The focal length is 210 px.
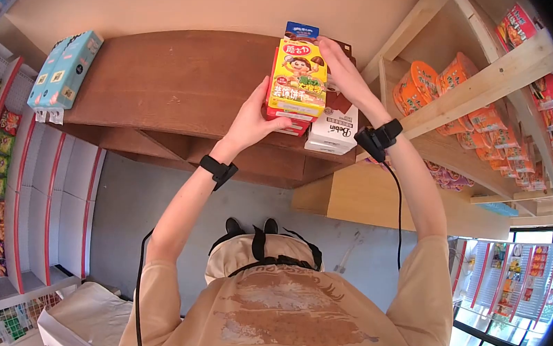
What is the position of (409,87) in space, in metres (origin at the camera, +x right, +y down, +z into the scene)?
(0.312, -0.199, 0.396)

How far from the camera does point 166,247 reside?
31.3cm

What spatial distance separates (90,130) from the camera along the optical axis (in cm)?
86.5

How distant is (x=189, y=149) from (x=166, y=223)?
68.3 centimetres

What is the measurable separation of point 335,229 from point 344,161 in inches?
43.21

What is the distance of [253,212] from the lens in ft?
4.640

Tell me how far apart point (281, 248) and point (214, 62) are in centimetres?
52.6

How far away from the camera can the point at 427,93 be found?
0.371 meters

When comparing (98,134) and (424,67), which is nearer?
(424,67)

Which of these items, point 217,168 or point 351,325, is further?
point 217,168

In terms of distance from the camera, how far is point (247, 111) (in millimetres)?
384

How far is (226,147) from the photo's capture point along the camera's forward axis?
0.379 metres

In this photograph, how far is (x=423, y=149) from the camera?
0.499 metres

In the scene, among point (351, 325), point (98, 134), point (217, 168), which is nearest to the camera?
point (351, 325)

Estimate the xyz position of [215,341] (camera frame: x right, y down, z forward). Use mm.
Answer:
(-65, 193, 180)

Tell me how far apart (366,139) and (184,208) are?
1.127ft

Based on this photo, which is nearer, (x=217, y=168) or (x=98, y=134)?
(x=217, y=168)

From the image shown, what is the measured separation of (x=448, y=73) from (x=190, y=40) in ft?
2.319

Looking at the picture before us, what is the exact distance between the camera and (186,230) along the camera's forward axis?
1.138 ft

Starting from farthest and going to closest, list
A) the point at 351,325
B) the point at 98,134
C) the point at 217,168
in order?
the point at 98,134, the point at 217,168, the point at 351,325

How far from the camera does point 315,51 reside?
0.333 metres

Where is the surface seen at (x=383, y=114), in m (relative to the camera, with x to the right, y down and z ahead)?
(0.176, -0.096, 0.309)

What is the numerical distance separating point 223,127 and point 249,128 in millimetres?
140
